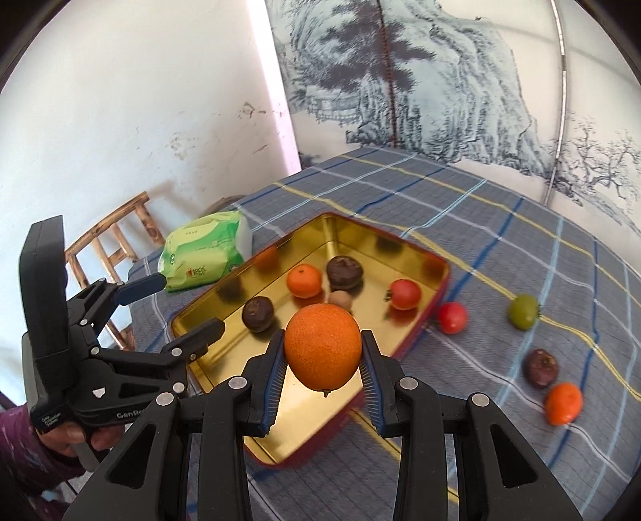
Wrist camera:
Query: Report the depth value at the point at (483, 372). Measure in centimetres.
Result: 18.1 centimetres
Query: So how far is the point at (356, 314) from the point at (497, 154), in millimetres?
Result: 600 millimetres
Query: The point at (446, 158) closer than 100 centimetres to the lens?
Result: yes
